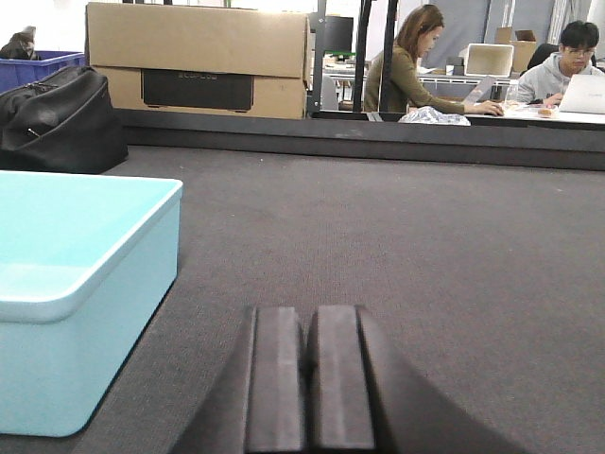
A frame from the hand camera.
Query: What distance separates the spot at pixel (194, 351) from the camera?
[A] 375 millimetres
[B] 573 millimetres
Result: A
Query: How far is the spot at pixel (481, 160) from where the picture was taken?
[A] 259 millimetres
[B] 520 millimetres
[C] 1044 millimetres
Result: C
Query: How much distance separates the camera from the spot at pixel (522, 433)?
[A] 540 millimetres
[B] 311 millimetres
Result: B
